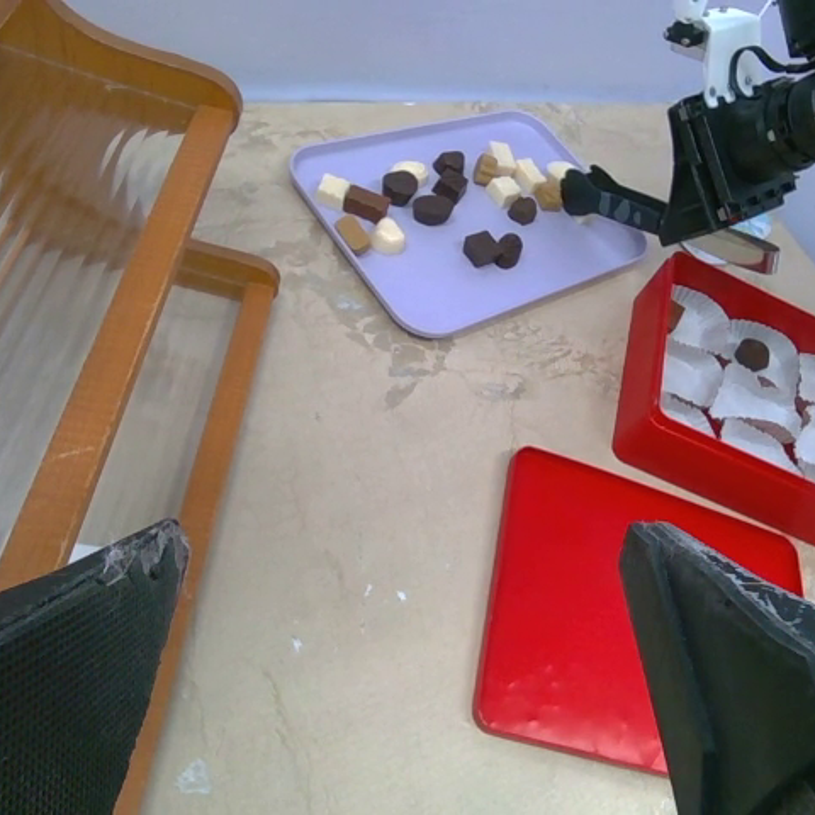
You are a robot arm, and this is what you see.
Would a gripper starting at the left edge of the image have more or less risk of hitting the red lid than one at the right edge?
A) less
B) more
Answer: A) less
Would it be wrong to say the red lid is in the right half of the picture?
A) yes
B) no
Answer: B) no
